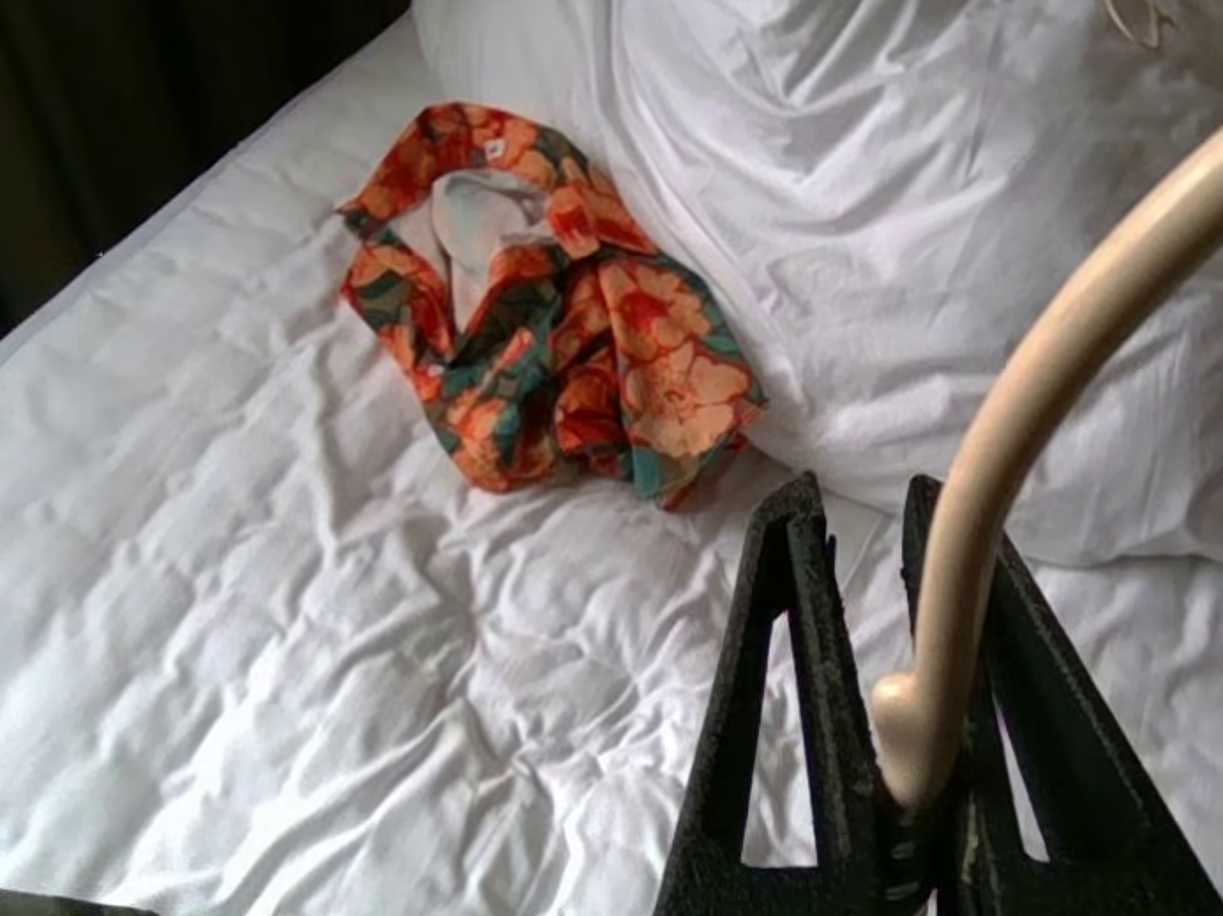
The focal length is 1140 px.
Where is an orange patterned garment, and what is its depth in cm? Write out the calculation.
Pixel: (588, 373)
Endpoints: (429, 418), (638, 228)
Size in the image = √((638 - 429)² + (418 - 228)²) = 282 px
Actual size ≈ 22.4 cm
Distance = focal length × actual size / size in the image = 1140 × 22.4 / 282 = 90.6 cm
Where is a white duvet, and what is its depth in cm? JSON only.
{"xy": [149, 655], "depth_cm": 74.4}
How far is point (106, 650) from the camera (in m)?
0.74
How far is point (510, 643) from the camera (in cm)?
80.4
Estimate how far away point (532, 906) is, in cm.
69.2
